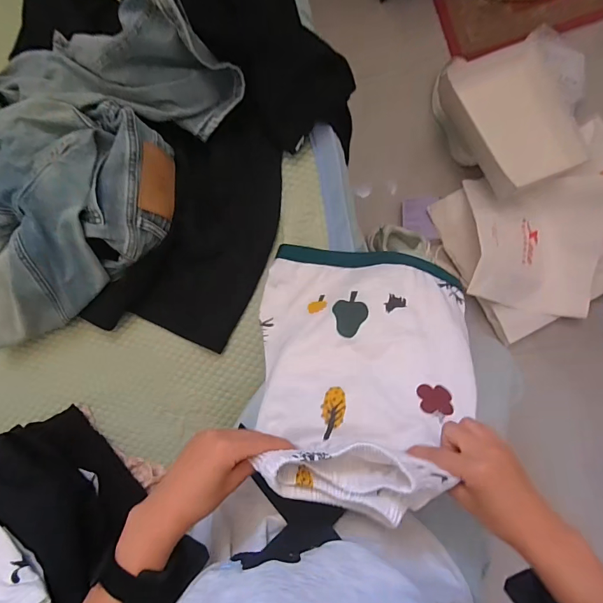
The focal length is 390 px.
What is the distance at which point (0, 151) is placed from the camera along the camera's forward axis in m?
0.470

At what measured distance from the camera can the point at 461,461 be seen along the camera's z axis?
0.344 metres

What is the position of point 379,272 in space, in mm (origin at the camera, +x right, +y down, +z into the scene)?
(91, -29, 493)

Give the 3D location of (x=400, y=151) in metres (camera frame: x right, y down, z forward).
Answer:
(0.337, -0.504, 1.501)

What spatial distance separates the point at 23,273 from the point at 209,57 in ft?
1.162

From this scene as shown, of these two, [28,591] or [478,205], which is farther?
[478,205]

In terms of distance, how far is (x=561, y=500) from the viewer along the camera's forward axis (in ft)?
4.171

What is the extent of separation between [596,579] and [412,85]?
1.423 meters

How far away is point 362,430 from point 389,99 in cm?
134.1

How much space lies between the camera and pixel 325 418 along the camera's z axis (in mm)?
405

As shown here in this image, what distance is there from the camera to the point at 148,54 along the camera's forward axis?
19.03 inches

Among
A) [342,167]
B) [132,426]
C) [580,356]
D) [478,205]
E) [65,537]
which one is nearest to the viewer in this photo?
[65,537]

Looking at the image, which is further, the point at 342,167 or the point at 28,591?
the point at 342,167

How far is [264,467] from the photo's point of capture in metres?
0.313

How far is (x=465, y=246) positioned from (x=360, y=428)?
0.794 meters

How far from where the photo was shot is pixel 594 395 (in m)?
1.145

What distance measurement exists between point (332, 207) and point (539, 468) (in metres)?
1.279

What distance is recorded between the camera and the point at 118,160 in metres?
0.468

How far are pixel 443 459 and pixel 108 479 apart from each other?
41.9 centimetres

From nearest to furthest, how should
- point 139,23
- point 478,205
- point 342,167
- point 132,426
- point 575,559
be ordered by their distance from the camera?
point 575,559, point 139,23, point 132,426, point 342,167, point 478,205

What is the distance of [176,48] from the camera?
0.499 metres

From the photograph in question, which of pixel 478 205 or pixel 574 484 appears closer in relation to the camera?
pixel 478 205

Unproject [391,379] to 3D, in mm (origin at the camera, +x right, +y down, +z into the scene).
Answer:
(97, 89, 433)
